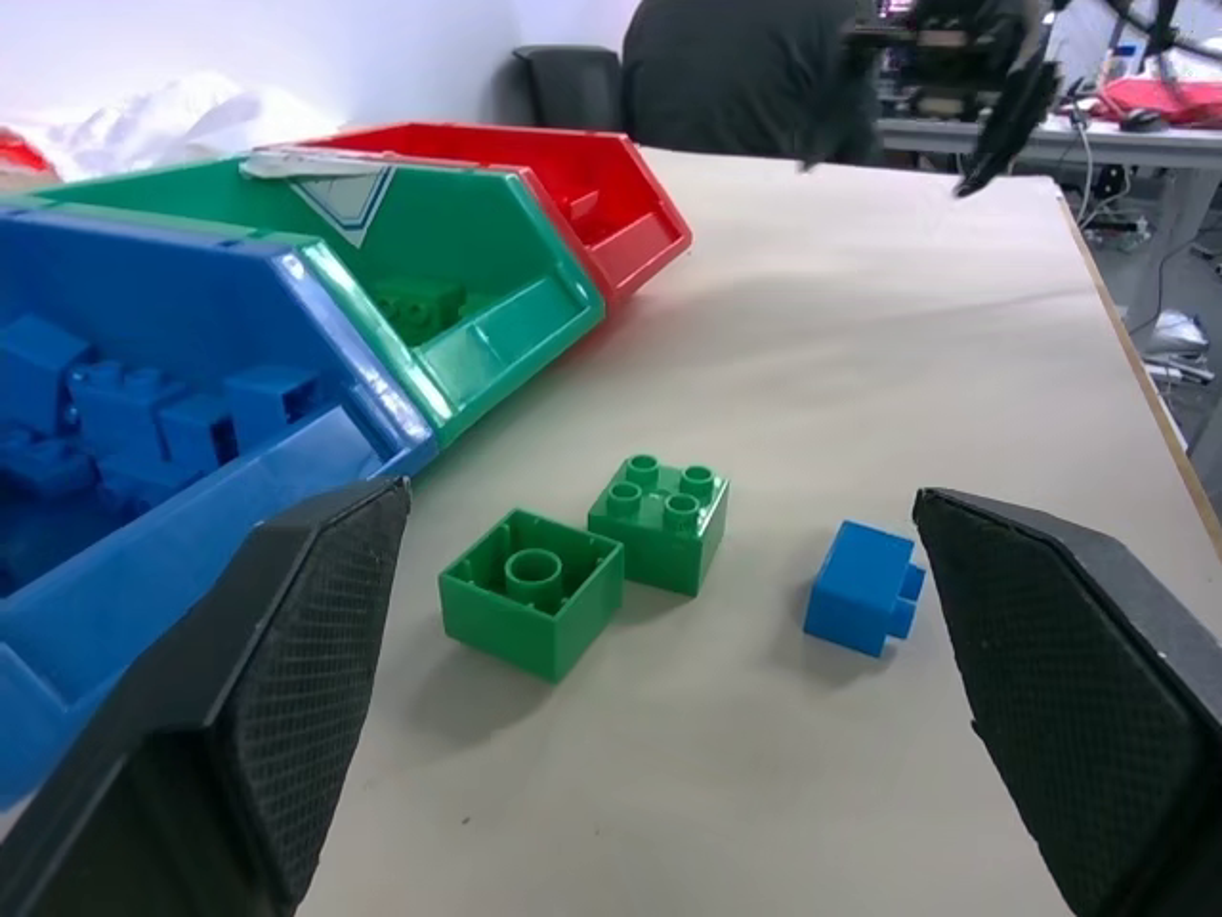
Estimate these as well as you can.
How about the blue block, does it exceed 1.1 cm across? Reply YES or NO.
YES.
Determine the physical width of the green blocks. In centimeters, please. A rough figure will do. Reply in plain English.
Looks like 4 cm.
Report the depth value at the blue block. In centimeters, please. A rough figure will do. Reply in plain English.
Maybe 18 cm.
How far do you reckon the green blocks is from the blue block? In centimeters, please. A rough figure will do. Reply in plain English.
approx 8 cm
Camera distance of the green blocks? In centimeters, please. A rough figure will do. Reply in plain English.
Depth: 17 cm.
